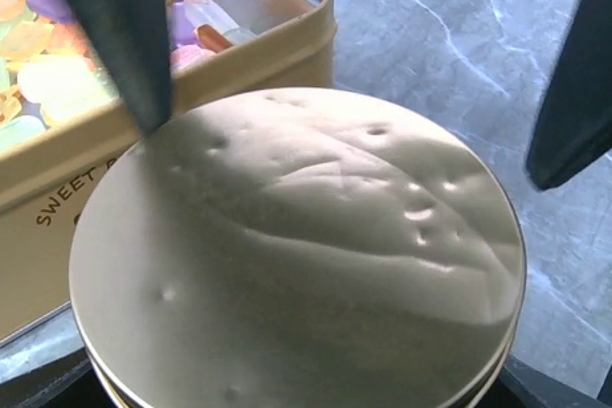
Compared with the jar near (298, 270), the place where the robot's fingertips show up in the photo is lower.
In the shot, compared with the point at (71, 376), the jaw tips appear higher.
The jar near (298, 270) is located 6 cm from the end effector's fingertips.
